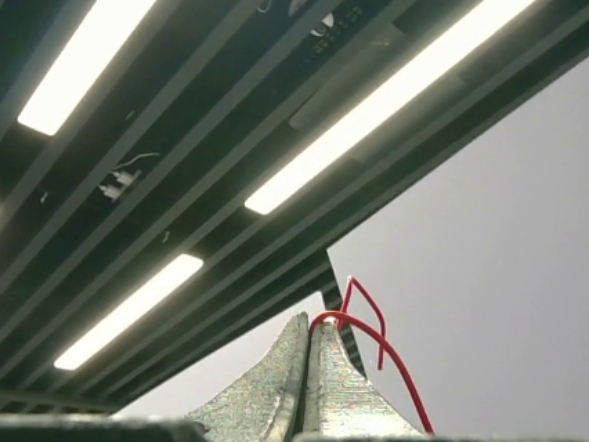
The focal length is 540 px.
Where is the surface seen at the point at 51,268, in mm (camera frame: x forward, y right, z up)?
(2101, -913, -183)

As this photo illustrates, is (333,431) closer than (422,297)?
Yes

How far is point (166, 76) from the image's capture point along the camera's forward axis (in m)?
1.504

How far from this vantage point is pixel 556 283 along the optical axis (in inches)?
20.23

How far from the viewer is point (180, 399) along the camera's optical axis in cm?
101.2

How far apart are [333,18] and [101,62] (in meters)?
0.594

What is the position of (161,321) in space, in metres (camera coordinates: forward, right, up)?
(2.489, -0.605, -0.459)

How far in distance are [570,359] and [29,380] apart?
284.3 centimetres

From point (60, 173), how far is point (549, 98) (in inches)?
60.62

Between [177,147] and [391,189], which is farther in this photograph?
[391,189]

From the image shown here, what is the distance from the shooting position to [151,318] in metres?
2.486

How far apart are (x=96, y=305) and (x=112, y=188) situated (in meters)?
0.738

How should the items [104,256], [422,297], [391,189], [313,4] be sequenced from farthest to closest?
[104,256] → [391,189] → [313,4] → [422,297]

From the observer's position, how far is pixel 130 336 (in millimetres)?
2589

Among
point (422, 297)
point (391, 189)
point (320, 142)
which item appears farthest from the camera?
point (391, 189)

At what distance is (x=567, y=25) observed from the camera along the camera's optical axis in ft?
4.741

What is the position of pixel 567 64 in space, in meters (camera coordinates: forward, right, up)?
(1.570, 0.805, 0.463)

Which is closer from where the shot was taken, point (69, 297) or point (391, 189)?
point (391, 189)

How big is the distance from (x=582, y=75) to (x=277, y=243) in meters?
1.616

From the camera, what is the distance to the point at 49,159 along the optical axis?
162.8 cm

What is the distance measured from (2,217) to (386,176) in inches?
49.96

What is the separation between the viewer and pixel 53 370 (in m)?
2.743

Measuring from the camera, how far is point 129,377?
9.456 feet
